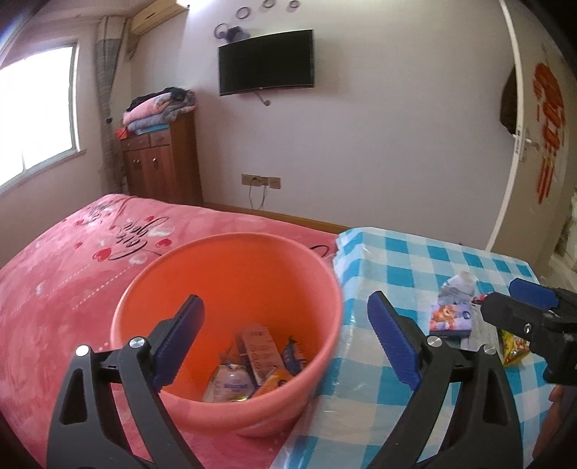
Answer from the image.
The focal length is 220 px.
Which sits in front relative to the camera, the orange bucket at <223, 253> or the wooden cabinet at <162, 162>?
orange bucket
Which one is farther, camera-wise: the yellow tissue pack at <272, 379> or point <342, 104>?
point <342, 104>
Quick sanity check: the wall TV at <266, 61> more than 280 cm out from the camera? Yes or no?
no
